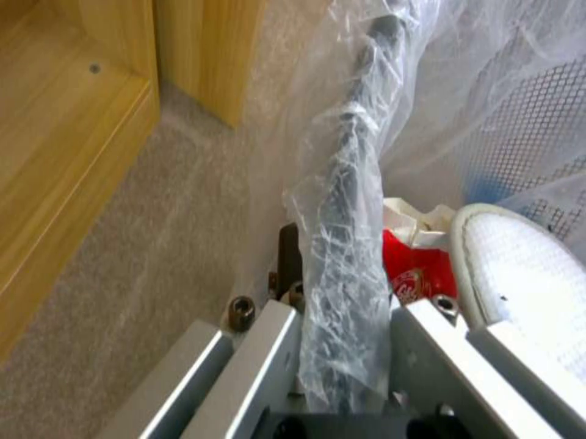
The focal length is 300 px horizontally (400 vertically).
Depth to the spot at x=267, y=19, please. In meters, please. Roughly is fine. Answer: about 0.70 m
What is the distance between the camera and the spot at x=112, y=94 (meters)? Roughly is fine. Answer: about 0.43 m
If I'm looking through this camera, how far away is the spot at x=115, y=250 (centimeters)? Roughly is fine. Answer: about 45 cm
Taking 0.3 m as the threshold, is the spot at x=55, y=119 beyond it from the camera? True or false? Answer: true
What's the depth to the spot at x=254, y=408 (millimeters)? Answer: about 70 mm
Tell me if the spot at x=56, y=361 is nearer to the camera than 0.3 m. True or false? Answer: false
